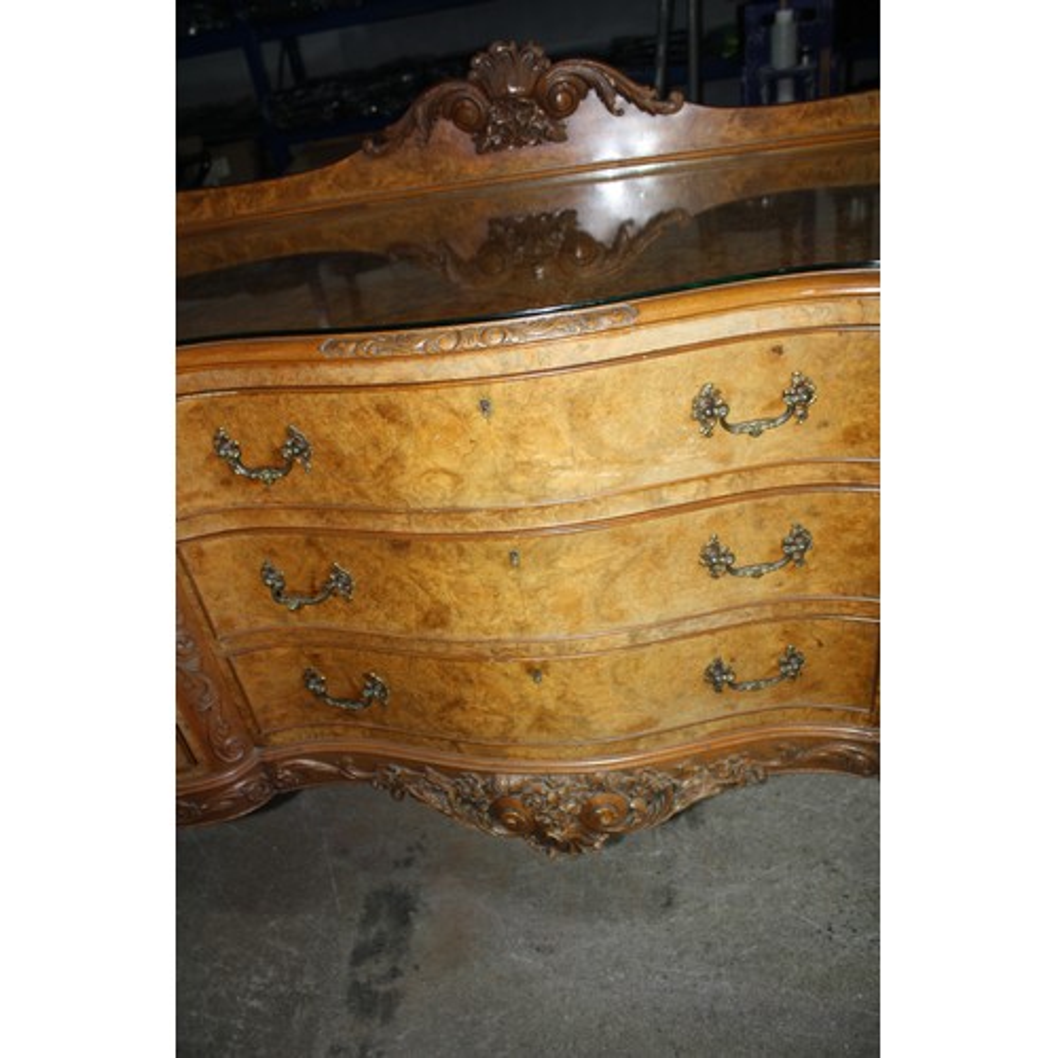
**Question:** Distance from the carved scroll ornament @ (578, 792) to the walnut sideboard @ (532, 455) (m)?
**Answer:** 0.50

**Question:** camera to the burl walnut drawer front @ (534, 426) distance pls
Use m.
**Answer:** 1.68

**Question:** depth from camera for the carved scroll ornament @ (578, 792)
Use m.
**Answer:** 1.92

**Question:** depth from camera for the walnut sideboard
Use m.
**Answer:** 1.70

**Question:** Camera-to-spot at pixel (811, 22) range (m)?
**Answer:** 2.18

